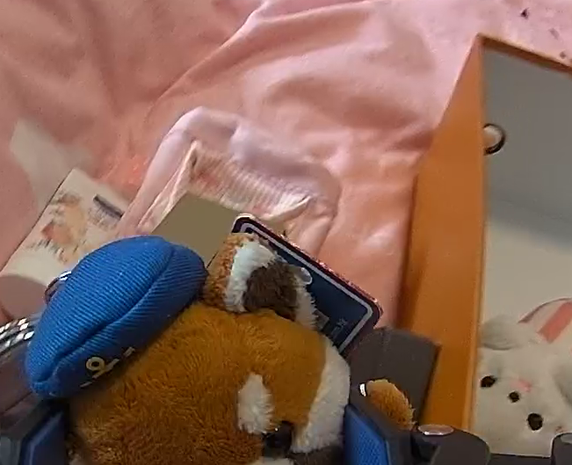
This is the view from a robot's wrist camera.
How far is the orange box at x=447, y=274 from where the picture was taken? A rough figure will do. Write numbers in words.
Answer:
twenty-nine centimetres
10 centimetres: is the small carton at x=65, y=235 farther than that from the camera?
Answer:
yep
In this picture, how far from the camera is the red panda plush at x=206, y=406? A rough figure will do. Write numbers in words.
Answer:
eleven centimetres
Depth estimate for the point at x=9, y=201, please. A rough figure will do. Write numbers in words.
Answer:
twenty-seven centimetres
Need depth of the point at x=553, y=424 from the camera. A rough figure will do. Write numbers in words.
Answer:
twenty-six centimetres
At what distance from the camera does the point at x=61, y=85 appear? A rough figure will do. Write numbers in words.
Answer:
thirty-three centimetres
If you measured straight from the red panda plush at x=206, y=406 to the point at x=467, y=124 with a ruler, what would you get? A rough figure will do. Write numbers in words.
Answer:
twenty-four centimetres
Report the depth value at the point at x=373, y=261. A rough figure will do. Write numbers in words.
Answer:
thirty-five centimetres
